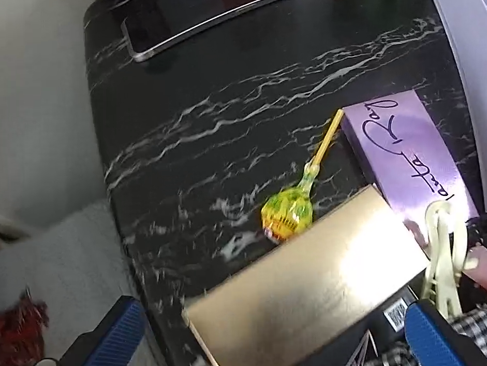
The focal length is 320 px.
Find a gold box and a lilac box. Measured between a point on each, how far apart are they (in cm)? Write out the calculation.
Gold box: at (288, 304), depth ≈ 12.3 cm
Lilac box: at (397, 144), depth ≈ 16.1 cm
Offset in the image plane ≈ 9.5 cm
Depth offset = 16.1 - 12.3 = 3.8 cm
Total distance = √(offset in the image plane² + depth offset²) = √(9.5² + 3.8²) = 10.2 cm
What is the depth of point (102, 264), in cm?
47.4
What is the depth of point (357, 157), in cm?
17.6
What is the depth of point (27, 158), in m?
0.432
